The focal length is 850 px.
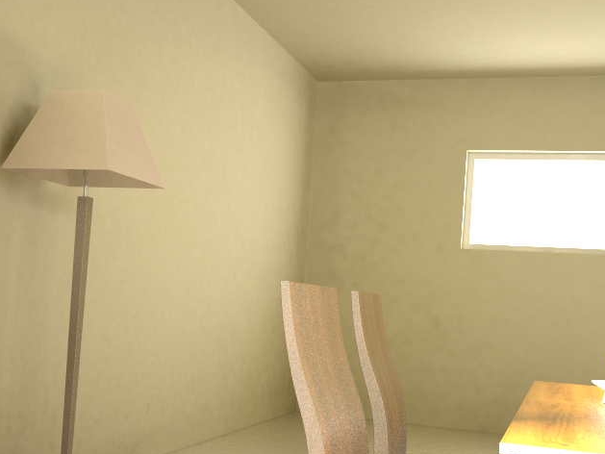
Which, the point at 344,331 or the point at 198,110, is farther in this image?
the point at 344,331

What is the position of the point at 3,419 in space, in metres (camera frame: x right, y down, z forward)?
(-1.28, 0.83, 3.58)

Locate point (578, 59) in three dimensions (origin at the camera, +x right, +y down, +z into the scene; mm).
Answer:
(2119, -1284, 6726)

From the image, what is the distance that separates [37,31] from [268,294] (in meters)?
3.45

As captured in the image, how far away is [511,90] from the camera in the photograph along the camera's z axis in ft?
24.1

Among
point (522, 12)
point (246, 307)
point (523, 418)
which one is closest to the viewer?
point (523, 418)

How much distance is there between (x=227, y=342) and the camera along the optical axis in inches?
235

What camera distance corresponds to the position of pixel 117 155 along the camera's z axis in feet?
11.1

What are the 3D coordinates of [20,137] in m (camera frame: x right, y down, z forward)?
(-1.21, -0.39, 3.65)

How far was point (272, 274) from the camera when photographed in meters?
6.85

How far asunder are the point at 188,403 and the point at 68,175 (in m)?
2.05

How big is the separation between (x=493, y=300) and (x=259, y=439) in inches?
96.1

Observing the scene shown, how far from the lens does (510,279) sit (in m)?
7.17

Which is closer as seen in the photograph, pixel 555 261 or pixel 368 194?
pixel 555 261

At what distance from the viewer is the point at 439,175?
24.4 feet

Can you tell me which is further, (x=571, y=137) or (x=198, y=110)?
(x=571, y=137)

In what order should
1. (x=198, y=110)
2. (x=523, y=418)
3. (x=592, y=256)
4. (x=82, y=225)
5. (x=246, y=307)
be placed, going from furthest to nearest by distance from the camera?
(x=592, y=256)
(x=246, y=307)
(x=198, y=110)
(x=82, y=225)
(x=523, y=418)

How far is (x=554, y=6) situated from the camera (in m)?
5.65

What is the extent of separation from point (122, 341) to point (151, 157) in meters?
1.28

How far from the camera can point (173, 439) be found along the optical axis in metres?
5.18

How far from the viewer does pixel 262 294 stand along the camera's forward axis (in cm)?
663

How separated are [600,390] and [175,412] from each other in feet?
10.8

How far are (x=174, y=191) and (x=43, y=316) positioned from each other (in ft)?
4.79
